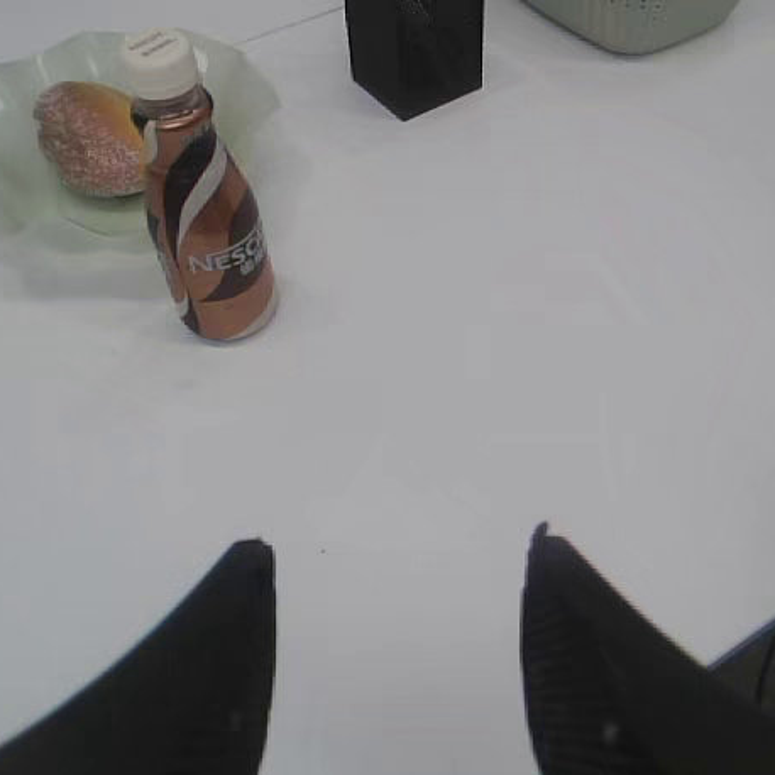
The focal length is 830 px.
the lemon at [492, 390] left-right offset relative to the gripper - lemon not found
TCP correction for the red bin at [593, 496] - not in this picture
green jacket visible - no
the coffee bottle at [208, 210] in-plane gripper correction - 9 cm to the left, 0 cm up
